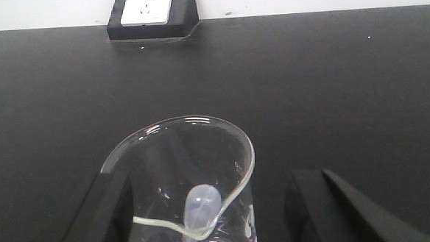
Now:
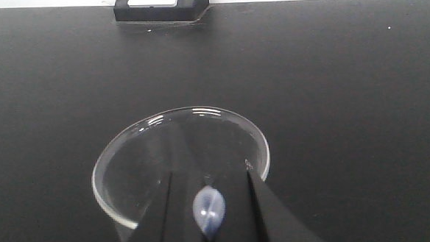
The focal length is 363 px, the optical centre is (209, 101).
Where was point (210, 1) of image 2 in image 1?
[200, 18]
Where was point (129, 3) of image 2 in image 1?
[122, 22]
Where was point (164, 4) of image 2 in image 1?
[156, 21]
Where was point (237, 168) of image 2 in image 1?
[228, 170]
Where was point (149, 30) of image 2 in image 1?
[142, 47]
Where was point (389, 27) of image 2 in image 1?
[368, 37]
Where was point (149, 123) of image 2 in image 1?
[148, 133]
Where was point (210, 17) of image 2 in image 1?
[200, 33]
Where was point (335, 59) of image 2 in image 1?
[319, 68]
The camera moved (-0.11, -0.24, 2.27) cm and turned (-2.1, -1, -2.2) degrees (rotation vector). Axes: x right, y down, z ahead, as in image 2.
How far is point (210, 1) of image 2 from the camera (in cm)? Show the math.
Same point in image 1: (200, 18)
Lens distortion: small
With the camera's turn undone = (200, 18) rotated by (2.1, 1, 2.2) degrees = (210, 4)
Shift in y = 4 − 1 = 3 px, too small to triangulate
Depth ≈ 67.3 cm
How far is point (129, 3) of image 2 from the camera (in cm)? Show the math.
Same point in image 1: (122, 22)
Lens distortion: small
With the camera's turn undone = (122, 22) rotated by (2.1, 1, 2.2) degrees = (131, 5)
Shift in x = 131 − 129 = 2 px, too small to triangulate
Depth ≈ 62.4 cm
